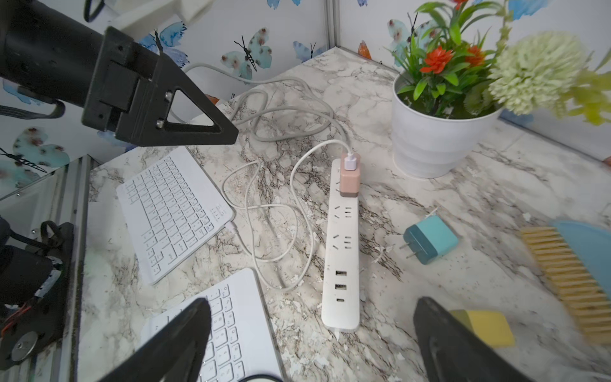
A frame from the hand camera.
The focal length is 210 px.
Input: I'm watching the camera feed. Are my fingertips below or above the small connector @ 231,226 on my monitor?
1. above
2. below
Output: 2
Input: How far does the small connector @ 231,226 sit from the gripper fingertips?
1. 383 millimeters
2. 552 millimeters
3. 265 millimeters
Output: 3
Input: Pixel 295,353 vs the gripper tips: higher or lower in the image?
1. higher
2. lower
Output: 2
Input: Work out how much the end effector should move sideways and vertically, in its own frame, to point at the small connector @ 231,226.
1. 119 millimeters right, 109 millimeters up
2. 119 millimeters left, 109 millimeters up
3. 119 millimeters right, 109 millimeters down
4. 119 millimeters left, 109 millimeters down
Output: 4
